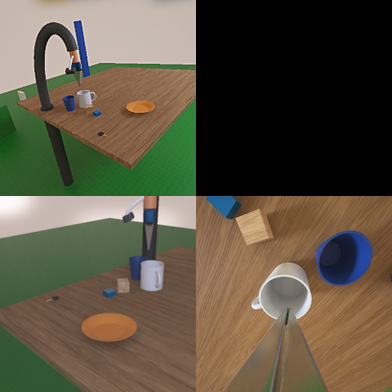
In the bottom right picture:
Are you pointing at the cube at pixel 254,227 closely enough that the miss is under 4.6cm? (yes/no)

No.

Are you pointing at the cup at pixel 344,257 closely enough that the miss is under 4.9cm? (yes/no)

No.

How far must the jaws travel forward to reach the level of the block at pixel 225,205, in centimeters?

Approximately 12.5cm.

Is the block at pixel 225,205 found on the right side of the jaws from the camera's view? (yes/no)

No.

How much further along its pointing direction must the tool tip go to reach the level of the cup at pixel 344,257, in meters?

Approximately 0.124m.

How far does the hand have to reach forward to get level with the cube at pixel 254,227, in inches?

Approximately 4.1in.

